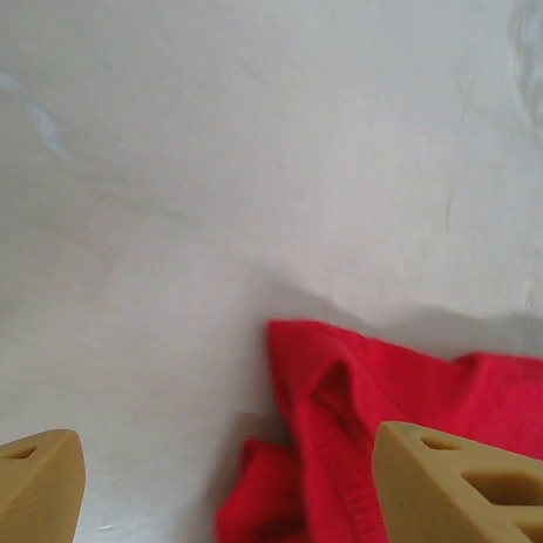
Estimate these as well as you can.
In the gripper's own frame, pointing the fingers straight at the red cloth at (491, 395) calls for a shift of 11.0 cm to the right and 5.3 cm down.
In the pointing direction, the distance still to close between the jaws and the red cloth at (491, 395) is 7.7 cm.
